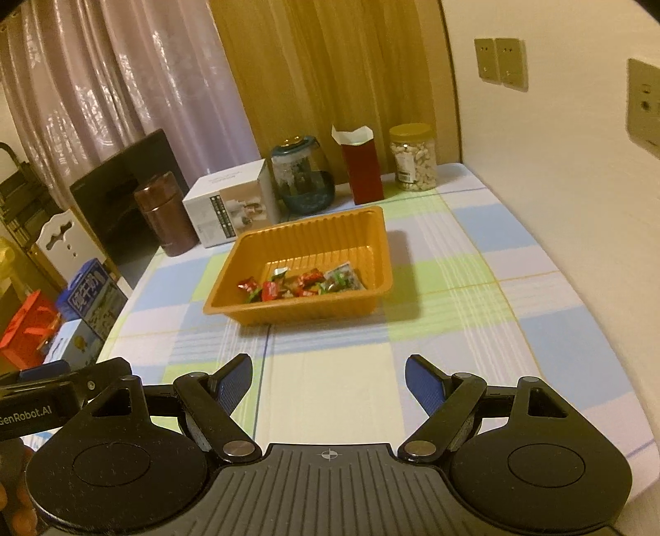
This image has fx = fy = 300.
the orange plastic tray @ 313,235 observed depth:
54.6 cm.
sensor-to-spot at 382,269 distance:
40.5 cm.
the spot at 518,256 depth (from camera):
43.3 cm.
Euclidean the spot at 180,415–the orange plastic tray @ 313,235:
47.9 cm.
